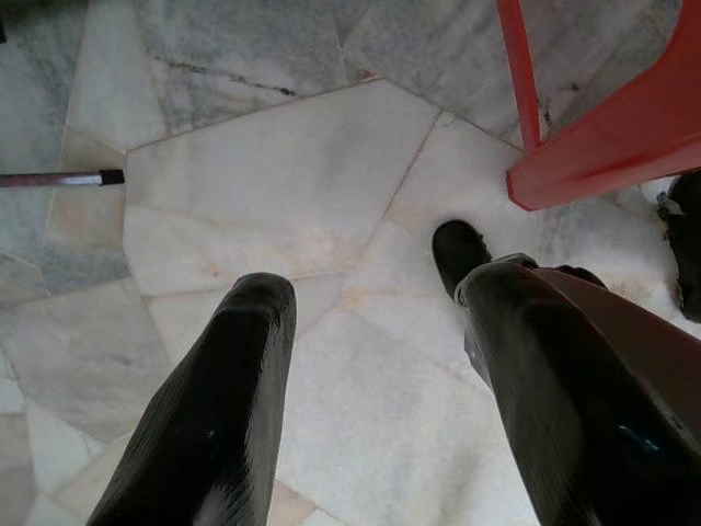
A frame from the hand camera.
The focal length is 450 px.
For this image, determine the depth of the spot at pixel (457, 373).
66.2 cm
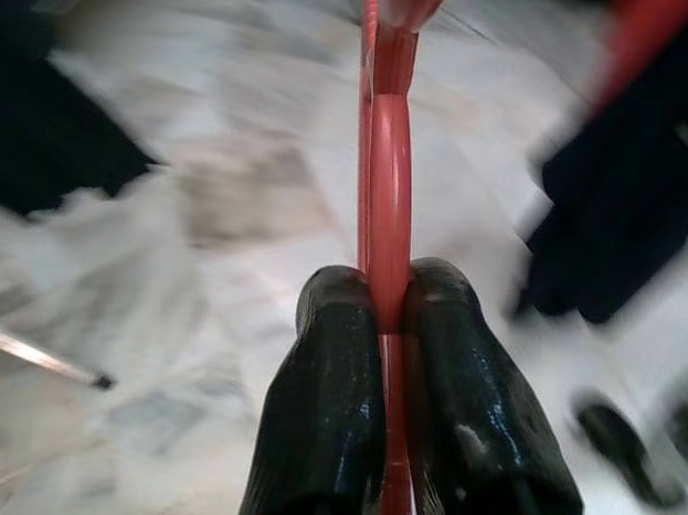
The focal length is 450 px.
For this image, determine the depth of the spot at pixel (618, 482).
72.2 cm
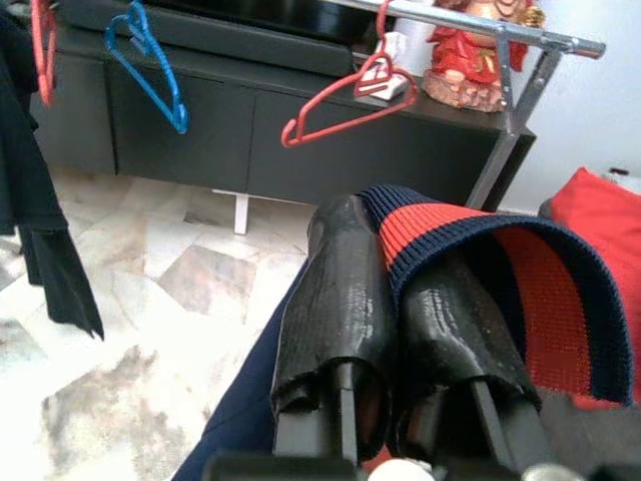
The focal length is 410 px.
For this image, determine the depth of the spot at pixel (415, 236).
6.4 cm
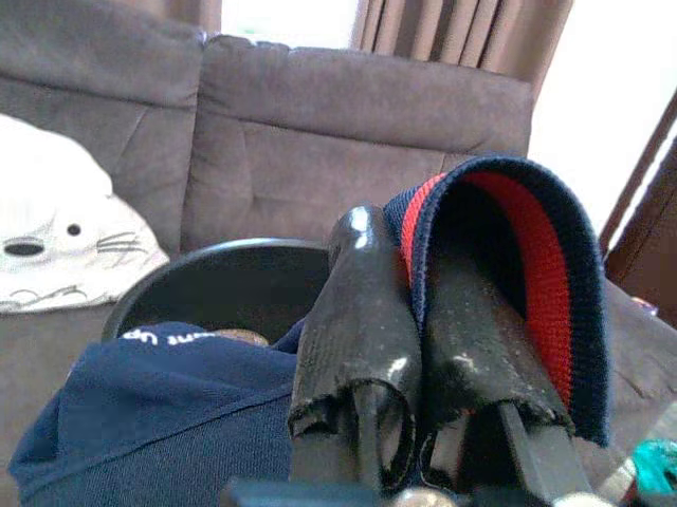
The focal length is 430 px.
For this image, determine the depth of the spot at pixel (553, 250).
6.8 cm
